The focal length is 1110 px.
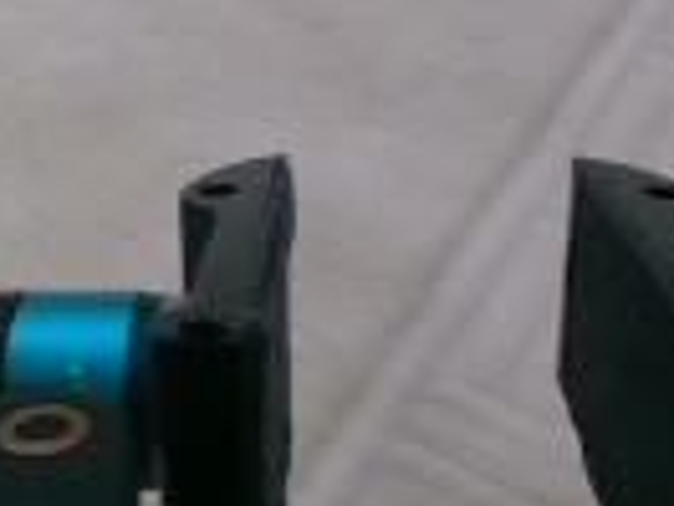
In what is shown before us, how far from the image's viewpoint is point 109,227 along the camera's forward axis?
192 mm

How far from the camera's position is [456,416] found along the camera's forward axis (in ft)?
0.58

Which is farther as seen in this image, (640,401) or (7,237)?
(7,237)

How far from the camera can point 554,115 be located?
8.35 inches

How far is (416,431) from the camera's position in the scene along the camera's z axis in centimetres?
17.5

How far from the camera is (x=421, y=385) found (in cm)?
17.9

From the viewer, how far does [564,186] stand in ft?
0.67

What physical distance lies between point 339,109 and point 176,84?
0.104 feet

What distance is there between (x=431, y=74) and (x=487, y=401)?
0.07 metres

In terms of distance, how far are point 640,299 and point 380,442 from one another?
0.299 ft

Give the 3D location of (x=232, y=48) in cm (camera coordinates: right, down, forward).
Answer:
(-2.1, -4.0, 21.7)

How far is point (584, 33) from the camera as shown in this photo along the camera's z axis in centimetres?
22.5

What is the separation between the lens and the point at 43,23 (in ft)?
0.72

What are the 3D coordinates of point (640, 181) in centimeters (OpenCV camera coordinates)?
(2.9, -0.7, 10.6)

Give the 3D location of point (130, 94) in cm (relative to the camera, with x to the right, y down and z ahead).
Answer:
(-3.9, -3.0, 21.0)

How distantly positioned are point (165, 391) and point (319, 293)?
0.11 metres

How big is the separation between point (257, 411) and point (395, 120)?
0.14 meters

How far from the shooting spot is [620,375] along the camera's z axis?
0.303 ft
